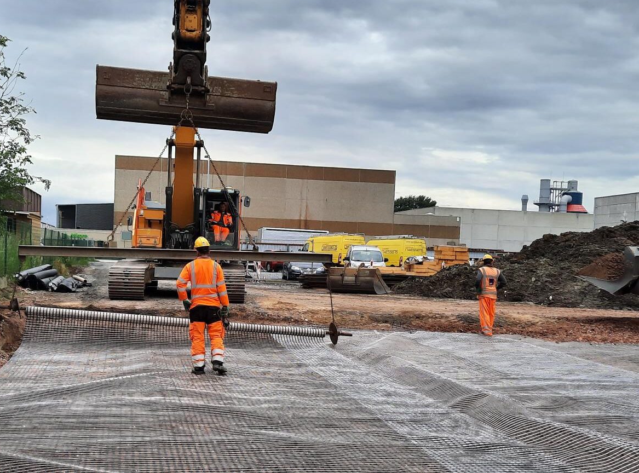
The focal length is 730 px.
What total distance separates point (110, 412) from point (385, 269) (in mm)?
24043

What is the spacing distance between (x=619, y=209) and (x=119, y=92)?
146ft

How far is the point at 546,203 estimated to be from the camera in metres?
65.7

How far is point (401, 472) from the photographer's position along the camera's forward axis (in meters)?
4.42

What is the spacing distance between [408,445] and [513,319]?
1146 cm

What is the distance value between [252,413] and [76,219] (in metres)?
70.6

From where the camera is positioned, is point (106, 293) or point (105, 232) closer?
point (106, 293)

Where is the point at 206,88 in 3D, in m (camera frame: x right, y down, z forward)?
(-1.94, -2.50, 12.55)

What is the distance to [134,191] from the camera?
66824 mm

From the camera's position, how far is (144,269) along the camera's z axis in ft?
47.5

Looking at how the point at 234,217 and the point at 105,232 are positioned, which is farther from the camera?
the point at 105,232

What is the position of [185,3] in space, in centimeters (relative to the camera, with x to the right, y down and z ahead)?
(-216, -371, 1186)

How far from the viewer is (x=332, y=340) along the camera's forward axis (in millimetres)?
9954

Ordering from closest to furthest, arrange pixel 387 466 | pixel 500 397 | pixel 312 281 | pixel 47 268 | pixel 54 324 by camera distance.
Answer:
pixel 387 466 < pixel 500 397 < pixel 54 324 < pixel 47 268 < pixel 312 281

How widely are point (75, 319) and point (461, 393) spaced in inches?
205

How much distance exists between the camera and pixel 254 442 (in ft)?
16.0

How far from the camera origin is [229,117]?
13.0m

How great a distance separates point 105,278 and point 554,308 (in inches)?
575

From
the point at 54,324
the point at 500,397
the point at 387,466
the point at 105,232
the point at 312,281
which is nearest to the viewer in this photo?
the point at 387,466

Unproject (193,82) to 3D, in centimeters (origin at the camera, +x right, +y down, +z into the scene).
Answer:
(-214, -258, 1242)

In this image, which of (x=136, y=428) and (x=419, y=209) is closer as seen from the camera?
(x=136, y=428)

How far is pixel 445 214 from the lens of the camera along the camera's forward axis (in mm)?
65839

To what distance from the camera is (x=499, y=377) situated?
800 cm
